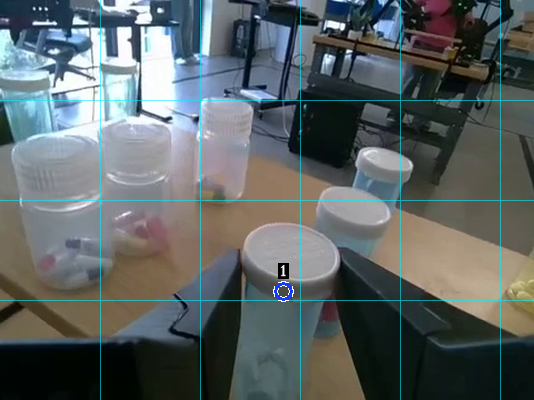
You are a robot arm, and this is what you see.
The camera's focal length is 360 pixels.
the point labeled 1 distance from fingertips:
0.7 inches
